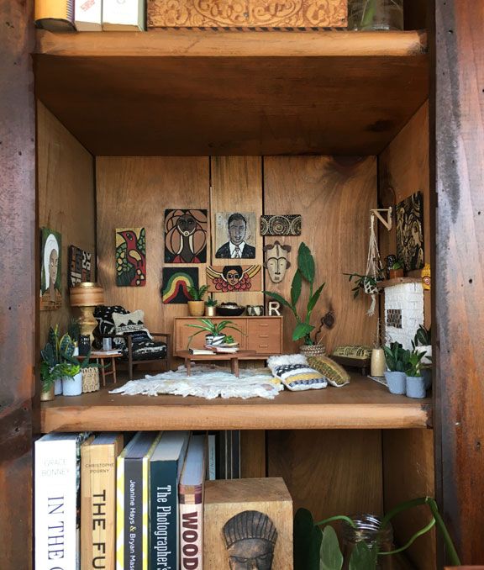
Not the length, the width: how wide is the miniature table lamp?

3.2 centimeters

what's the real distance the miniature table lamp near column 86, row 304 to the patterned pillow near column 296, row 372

21.3 centimeters

